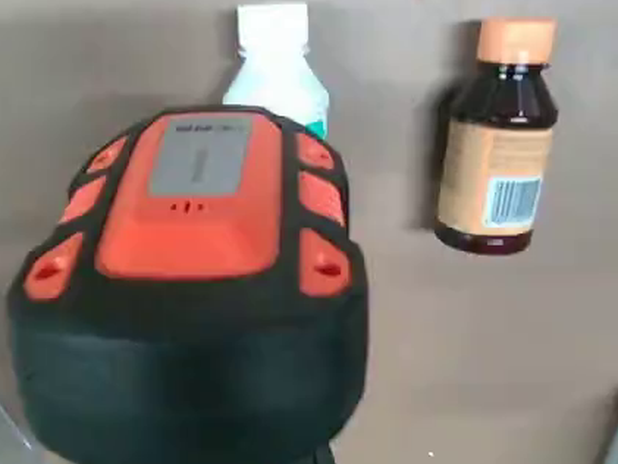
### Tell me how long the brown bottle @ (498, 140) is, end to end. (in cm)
9.7cm

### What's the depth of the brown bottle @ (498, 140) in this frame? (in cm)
23.5cm

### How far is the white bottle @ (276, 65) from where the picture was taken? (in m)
0.227m

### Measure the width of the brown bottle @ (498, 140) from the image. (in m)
0.040m

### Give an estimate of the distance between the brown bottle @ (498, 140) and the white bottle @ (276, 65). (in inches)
3.8in

